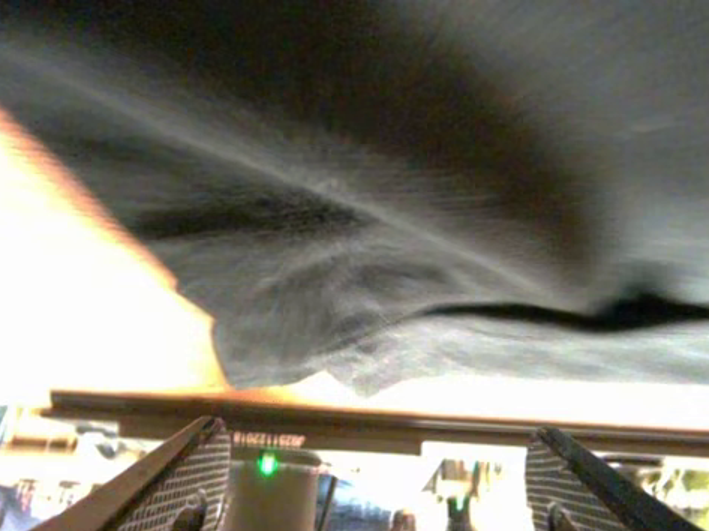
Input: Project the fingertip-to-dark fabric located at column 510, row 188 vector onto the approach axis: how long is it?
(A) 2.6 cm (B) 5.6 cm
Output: A
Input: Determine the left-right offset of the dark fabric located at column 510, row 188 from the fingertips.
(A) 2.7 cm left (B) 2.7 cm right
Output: B
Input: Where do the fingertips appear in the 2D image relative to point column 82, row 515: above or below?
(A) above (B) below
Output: A
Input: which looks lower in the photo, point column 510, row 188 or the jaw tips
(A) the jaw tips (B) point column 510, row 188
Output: A
